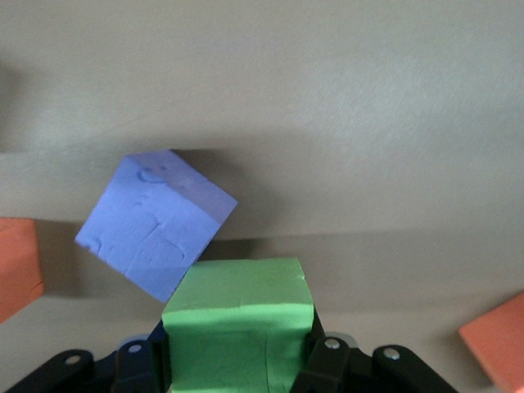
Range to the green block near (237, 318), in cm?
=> 12.9
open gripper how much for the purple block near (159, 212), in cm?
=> 6.0
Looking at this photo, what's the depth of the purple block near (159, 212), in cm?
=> 16.6
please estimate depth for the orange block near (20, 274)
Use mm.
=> 226
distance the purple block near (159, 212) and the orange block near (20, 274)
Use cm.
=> 14.2
